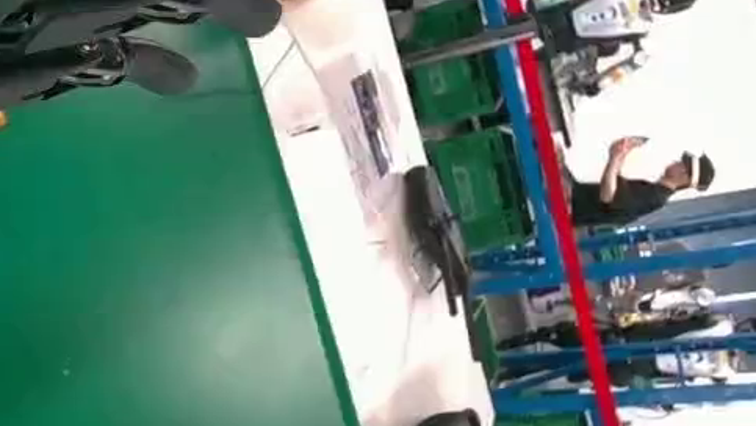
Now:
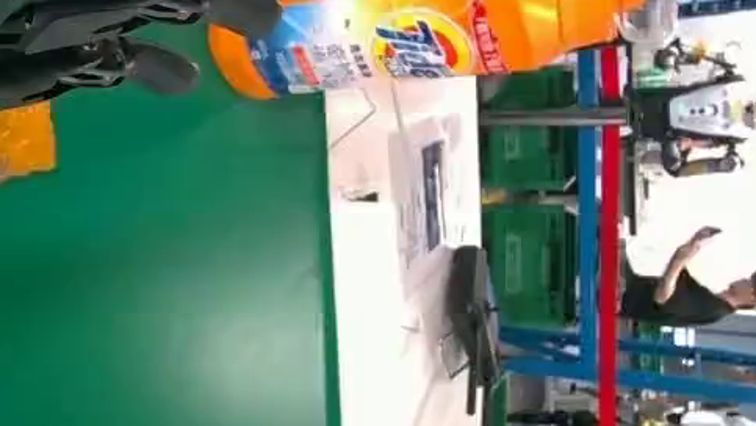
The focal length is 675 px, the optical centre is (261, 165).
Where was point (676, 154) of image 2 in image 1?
[589, 62]
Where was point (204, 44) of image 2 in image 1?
hidden
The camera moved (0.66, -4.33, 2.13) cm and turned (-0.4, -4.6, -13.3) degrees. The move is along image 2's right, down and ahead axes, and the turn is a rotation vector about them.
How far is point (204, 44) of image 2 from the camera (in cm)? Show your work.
Same point in image 1: hidden, so can't triangulate
Depth by eye ≈ 34.4 cm
